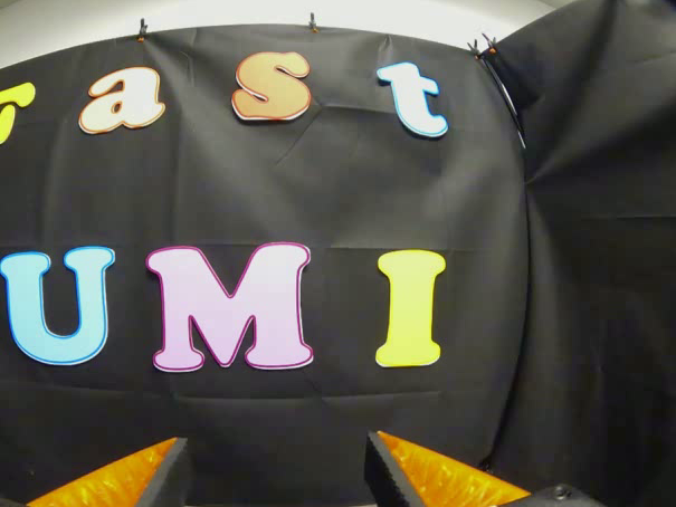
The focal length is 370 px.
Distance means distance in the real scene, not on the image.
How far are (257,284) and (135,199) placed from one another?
375 mm

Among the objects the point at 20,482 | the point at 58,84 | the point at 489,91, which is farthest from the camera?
the point at 489,91

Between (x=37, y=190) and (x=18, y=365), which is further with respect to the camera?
(x=37, y=190)

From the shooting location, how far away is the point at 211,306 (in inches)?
29.90

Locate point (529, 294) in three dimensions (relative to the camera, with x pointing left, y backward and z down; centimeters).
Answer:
(-54.4, -93.0, 11.4)

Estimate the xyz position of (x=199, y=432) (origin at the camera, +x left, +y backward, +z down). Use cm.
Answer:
(30.7, -70.1, 47.2)

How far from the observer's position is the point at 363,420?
2.564 feet

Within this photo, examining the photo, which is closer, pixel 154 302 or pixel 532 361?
pixel 154 302

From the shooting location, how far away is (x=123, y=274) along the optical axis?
727 mm

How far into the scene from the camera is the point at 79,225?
71.7cm

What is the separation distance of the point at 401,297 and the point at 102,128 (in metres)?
0.914

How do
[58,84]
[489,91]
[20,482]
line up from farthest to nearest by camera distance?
[489,91]
[58,84]
[20,482]

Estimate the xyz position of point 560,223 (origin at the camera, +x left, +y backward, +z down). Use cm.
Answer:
(-62.0, -87.8, -10.9)

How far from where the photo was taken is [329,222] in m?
0.857

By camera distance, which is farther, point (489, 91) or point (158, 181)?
point (489, 91)

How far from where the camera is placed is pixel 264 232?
81.7 centimetres

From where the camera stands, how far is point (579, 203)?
0.821 m

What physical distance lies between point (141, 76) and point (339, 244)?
787 mm

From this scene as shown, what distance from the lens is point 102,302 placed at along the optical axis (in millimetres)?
703

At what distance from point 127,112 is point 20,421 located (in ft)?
3.285

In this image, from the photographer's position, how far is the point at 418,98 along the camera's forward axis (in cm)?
102.2

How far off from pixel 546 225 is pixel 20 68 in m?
1.756

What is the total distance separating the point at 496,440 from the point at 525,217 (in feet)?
2.415
